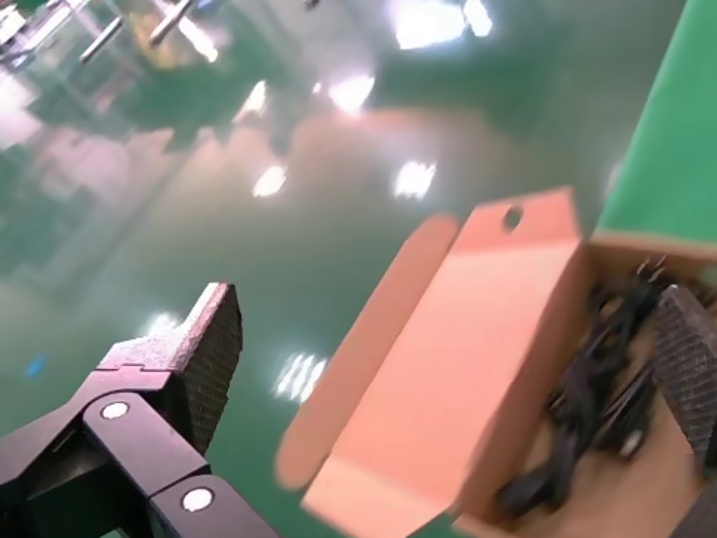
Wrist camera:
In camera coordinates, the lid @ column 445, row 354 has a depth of 54.3 cm.
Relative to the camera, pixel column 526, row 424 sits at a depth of 46.0 cm.
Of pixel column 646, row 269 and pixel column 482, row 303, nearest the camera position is pixel column 646, row 269.
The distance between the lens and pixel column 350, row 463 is 53.4 cm.
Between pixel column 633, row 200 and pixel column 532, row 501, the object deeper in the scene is pixel column 633, row 200.
